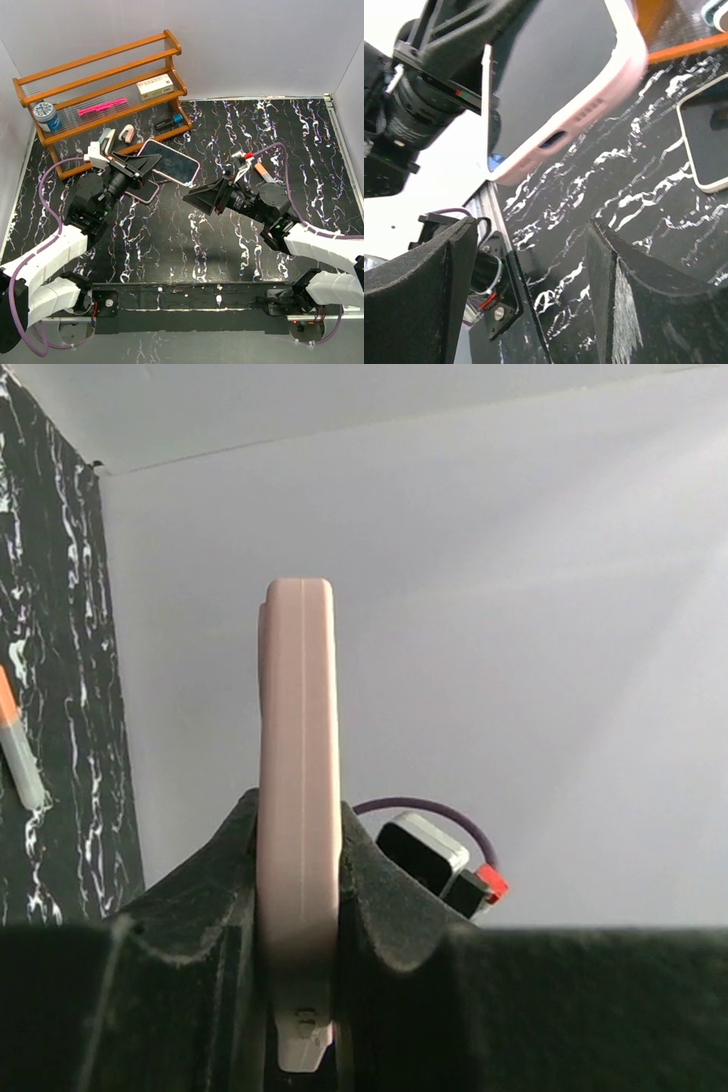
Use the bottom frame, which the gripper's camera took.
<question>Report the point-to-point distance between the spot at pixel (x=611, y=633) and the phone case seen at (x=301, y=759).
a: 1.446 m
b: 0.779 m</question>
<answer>b: 0.779 m</answer>
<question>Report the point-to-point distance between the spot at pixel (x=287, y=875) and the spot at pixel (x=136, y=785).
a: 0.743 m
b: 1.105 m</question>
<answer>a: 0.743 m</answer>
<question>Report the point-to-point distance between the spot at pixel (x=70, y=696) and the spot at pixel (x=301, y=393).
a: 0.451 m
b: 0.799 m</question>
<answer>a: 0.451 m</answer>
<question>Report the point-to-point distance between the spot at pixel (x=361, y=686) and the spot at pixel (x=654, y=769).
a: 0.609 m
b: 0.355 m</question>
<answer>b: 0.355 m</answer>
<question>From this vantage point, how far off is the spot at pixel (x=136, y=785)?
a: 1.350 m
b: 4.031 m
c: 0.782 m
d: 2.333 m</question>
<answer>c: 0.782 m</answer>
